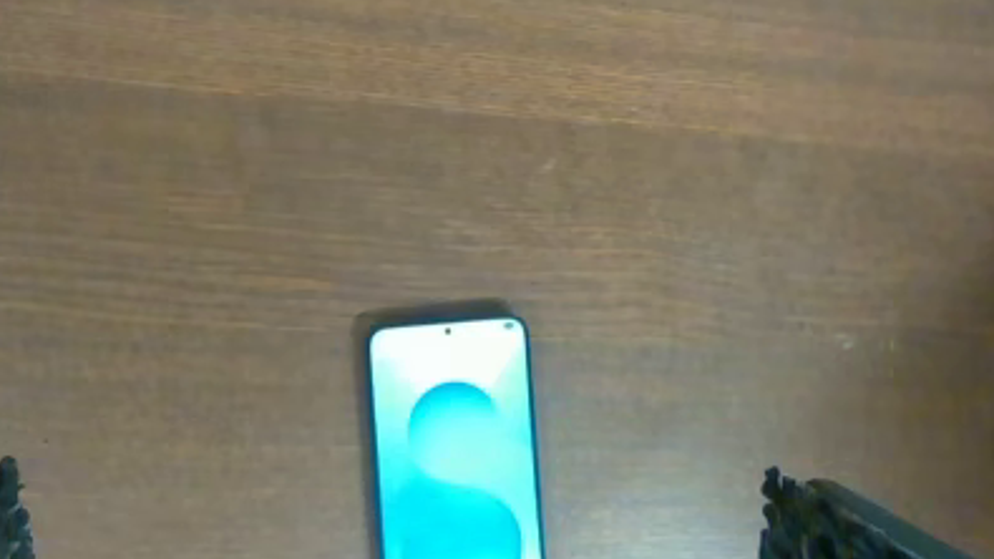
the phone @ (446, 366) ahead of fingertips along the gripper's pointing direction (millimetres) ... 234
the phone left or right of hand ... right
